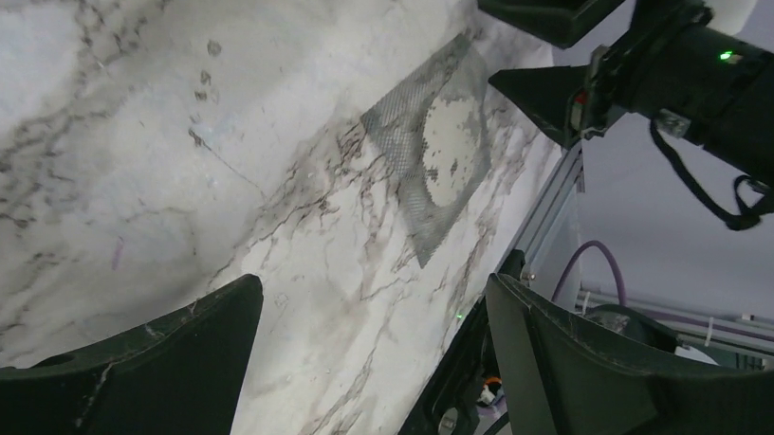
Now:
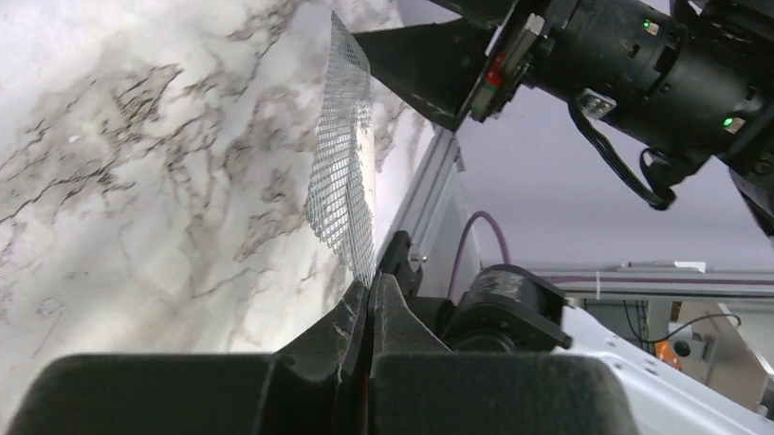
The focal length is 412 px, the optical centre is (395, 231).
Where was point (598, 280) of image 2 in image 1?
[710, 326]
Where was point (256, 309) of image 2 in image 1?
[399, 312]
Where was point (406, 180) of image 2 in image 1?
[529, 201]
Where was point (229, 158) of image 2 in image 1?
[400, 186]
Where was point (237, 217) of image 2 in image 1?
[398, 235]
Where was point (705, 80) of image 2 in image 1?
moved
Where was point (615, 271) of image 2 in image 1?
[732, 321]
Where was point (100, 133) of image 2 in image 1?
[325, 169]
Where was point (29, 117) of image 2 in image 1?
[290, 160]
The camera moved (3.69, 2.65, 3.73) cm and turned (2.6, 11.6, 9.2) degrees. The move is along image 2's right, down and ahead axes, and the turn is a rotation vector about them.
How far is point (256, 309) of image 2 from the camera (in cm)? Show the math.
Match in image 1: (399, 312)
Lens distortion: small
With the camera's turn undone = (399, 312) rotated by (-2.6, -11.6, -9.2) degrees = (329, 338)
Shift in x = 329 − 256 = 73 px
Pixels from centre = 329 − 395 = -66 px
Depth = (focal length × move right − pixels from centre × move ahead) ÷ shift = (412 × 3.69 − (-66) × 3.73) ÷ 73 = (1520.28 − (-246.18)) ÷ 73 = 1766.46 ÷ 73 = 24.2 cm
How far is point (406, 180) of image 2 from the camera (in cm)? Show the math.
Match in image 1: (529, 201)
Lens distortion: small
With the camera's turn undone = (529, 201) rotated by (-2.6, -11.6, -9.2) degrees = (437, 207)
Shift in x = 437 − 406 = 31 px
Pixels from centre = 437 − 395 = 42 px
Depth = (focal length × move right − pixels from centre × move ahead) ÷ shift = (412 × 3.69 − 42 × 3.73) ÷ 31 = (1520.28 − 156.66) ÷ 31 = 1363.62 ÷ 31 = 44.0 cm
